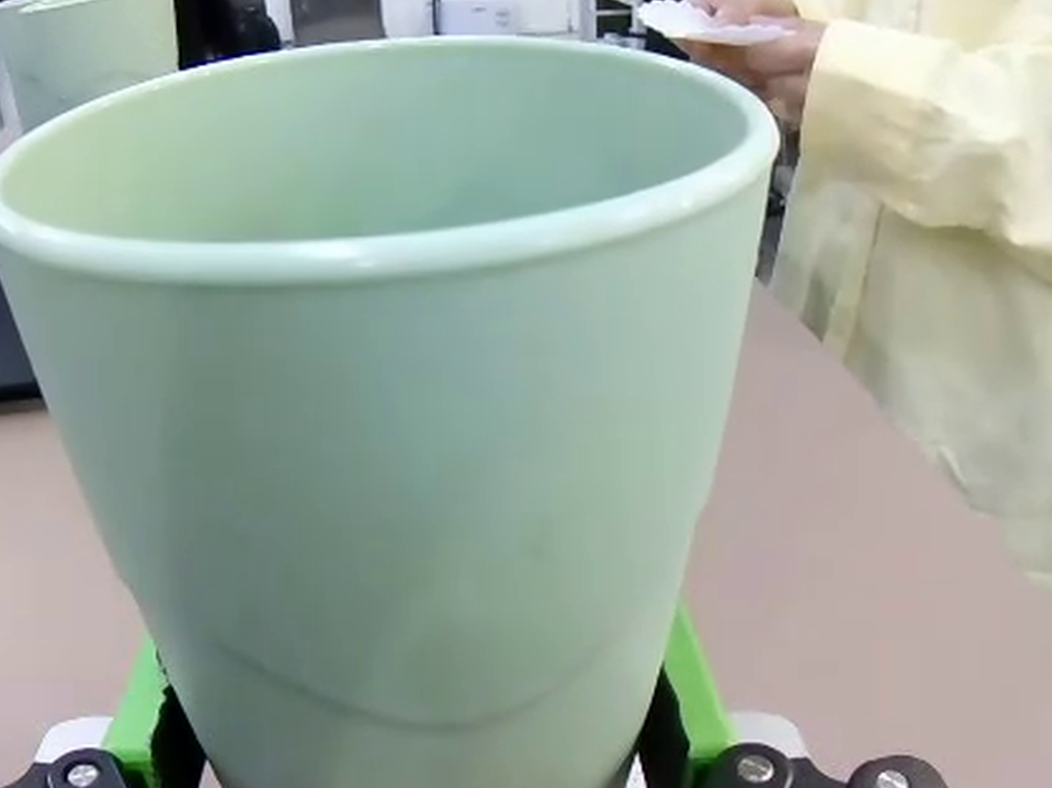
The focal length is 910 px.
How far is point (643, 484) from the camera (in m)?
0.08
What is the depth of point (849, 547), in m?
0.27
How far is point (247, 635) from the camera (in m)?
0.08
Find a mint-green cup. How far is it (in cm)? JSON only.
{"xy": [381, 318], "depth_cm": 6.1}
